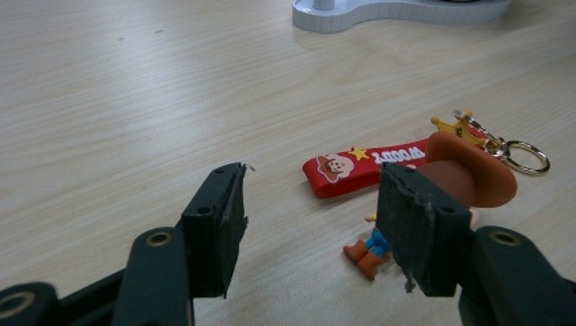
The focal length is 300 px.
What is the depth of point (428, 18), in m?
0.275
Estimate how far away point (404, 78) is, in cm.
21.4
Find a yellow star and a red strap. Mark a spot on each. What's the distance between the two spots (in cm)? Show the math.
Yellow star: pixel (356, 152), depth ~ 14.5 cm
Red strap: pixel (343, 173), depth ~ 13.4 cm
Gap in the image plane ~ 1.3 cm
Depth gap = 14.5 - 13.4 = 1.1 cm
Straight-line distance = sqrt(gap in the image plane**2 + depth gap**2) = sqrt(1.3**2 + 1.1**2) = 1.7 cm
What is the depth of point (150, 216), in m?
0.134
